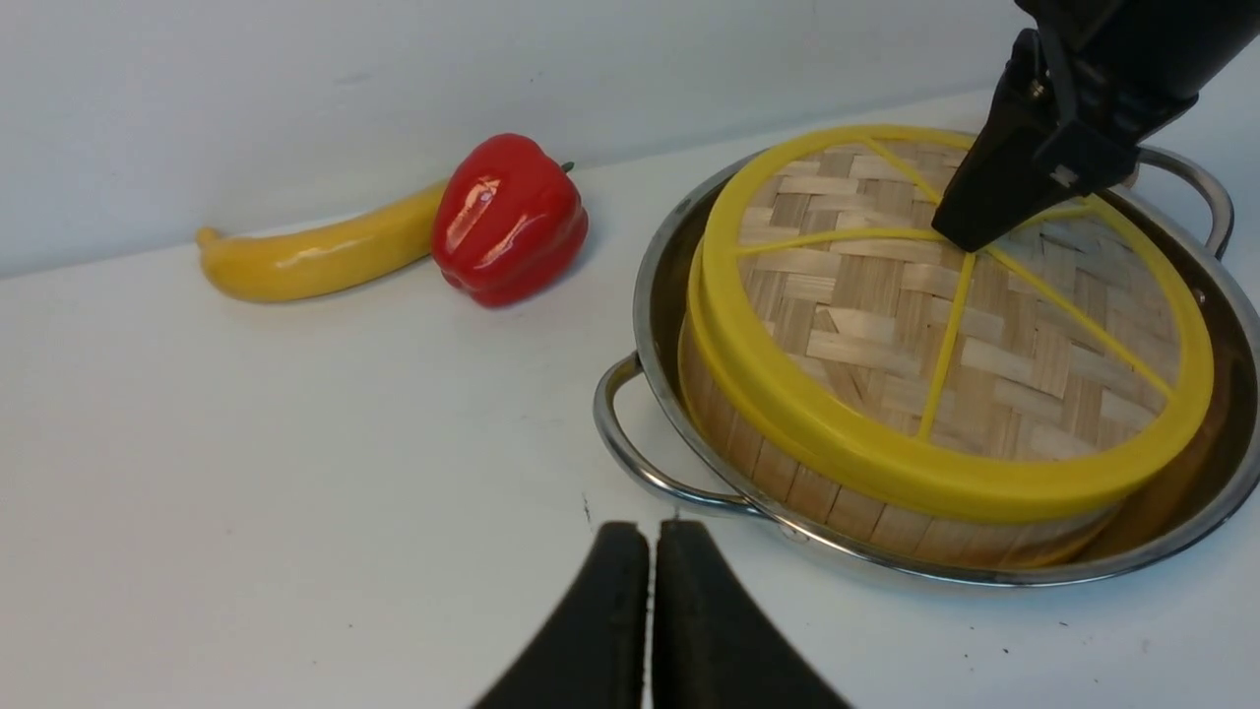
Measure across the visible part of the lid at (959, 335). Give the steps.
Actual size ≈ 20.9 cm
Edges: (710, 219), (1187, 442)
Size in pixels = √((1187 - 710)² + (442 - 219)²) = 527 px
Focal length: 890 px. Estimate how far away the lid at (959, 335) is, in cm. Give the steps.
Depth = focal length · actual size / size in pixels = 890 · 20.9 / 527 = 35.3 cm
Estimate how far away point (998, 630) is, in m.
0.380
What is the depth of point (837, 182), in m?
0.411
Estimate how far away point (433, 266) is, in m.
0.534
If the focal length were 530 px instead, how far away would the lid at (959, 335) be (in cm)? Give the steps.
Depth = focal length · actual size / size in pixels = 530 · 20.9 / 527 = 21.0 cm
